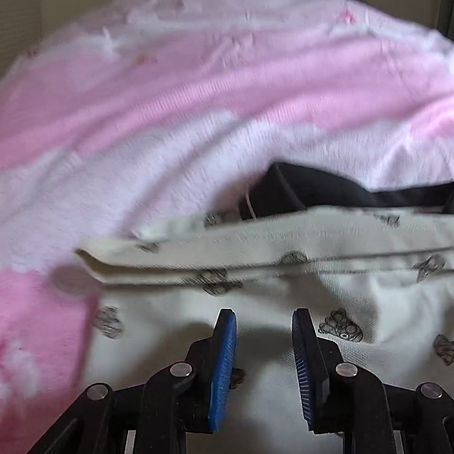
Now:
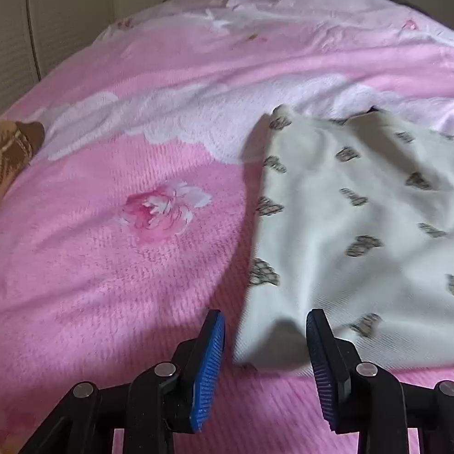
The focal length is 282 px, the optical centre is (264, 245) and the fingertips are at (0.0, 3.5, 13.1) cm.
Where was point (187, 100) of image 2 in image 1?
[39, 183]
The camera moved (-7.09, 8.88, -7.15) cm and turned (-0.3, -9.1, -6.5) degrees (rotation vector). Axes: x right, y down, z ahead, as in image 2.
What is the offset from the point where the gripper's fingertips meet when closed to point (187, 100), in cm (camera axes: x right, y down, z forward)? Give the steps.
Match in image 1: (39, 183)
Lens distortion: too large to triangulate
Depth ≈ 27.2 cm
Right of the camera ≈ -8.4 cm
Down from the camera ≈ -16.0 cm
Offset = (right, down, depth) - fingertips = (-8.4, -16.0, 27.2) - (0.0, 3.5, 13.1) = (-8.4, -19.5, 14.1) cm
Would the fingertips close on that exact spot? no
